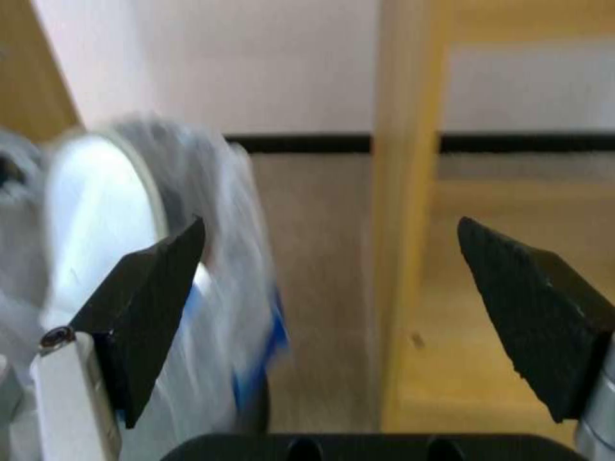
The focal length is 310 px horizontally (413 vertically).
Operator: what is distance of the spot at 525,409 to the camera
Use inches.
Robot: 13.9
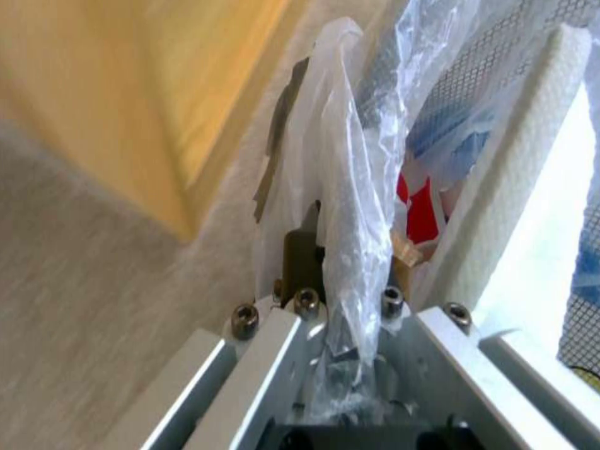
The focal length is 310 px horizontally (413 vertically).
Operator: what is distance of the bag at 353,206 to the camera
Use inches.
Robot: 4.4
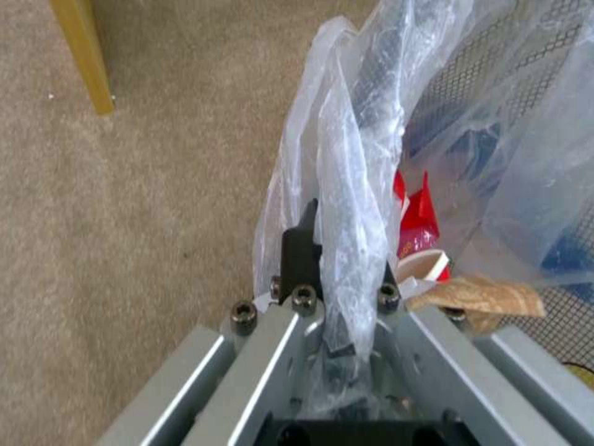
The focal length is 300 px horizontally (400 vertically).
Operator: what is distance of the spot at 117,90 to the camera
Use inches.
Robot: 18.3
